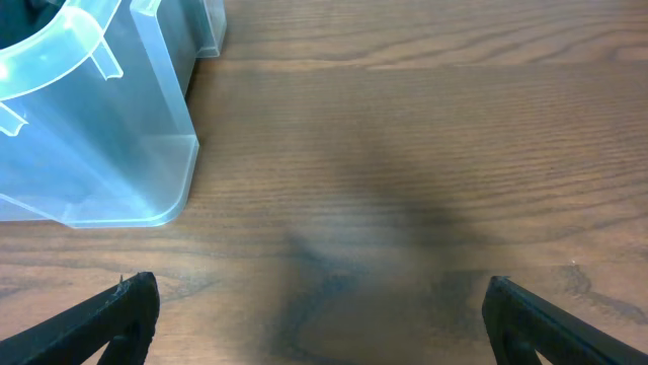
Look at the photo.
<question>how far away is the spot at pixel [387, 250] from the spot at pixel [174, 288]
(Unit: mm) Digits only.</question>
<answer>127</answer>
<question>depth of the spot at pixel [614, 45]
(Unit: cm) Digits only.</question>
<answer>29.9</answer>
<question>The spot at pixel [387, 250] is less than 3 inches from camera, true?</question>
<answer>nope</answer>
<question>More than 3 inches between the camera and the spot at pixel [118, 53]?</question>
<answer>yep</answer>
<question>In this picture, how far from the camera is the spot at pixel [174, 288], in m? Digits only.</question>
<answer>0.190</answer>
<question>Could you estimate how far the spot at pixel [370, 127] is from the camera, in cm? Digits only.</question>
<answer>25.2</answer>
